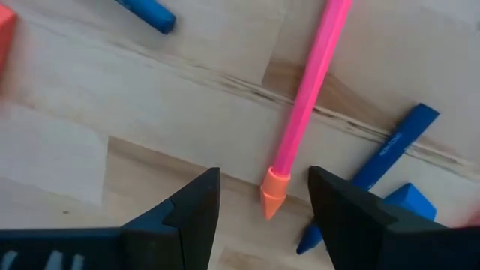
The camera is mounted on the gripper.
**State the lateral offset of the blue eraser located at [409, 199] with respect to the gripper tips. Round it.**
right by 6 cm

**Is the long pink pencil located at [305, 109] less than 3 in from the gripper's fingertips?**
yes

